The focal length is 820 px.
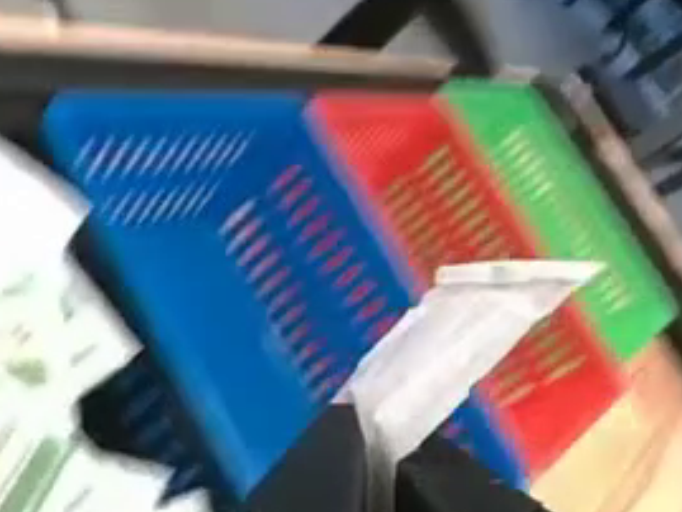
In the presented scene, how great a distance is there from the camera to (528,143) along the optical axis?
0.485 m

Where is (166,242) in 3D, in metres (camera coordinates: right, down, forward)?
(-0.062, -0.005, 0.286)

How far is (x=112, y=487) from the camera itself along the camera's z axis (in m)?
0.166

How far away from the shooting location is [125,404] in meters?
0.191

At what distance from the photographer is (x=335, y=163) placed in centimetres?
28.7

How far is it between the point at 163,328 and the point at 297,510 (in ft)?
0.408

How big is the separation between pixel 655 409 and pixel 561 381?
185mm

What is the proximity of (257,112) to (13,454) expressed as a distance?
0.490ft

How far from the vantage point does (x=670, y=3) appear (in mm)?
3987

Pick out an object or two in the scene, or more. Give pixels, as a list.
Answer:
- thin white packet (460,335)

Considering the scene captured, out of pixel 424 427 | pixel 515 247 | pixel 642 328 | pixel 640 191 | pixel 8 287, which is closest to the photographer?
pixel 424 427

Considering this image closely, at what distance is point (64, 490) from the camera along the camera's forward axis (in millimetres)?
158

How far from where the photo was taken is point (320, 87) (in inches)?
15.82

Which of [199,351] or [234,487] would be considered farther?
[199,351]

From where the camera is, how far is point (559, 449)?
28.6 cm

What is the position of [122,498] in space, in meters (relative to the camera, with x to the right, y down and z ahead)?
(-0.045, 0.050, 0.165)

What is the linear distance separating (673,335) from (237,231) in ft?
1.331

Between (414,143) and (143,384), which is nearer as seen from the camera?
(143,384)
